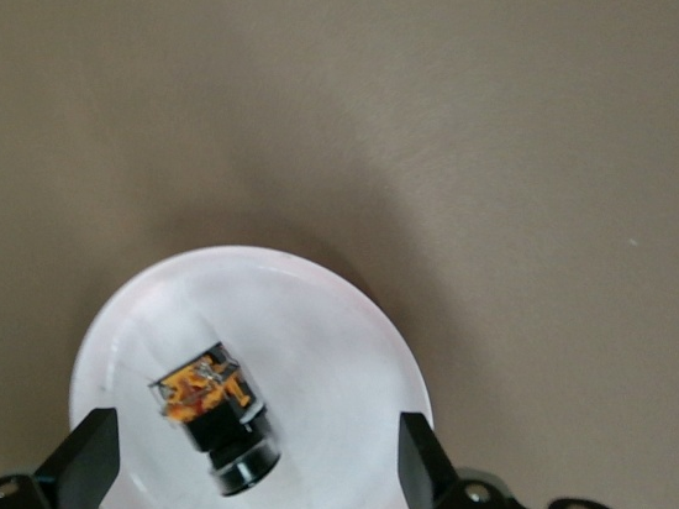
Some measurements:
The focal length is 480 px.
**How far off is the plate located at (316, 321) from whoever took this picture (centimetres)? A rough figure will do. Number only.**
24

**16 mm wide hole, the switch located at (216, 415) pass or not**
no

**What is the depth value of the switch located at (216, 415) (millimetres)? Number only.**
224

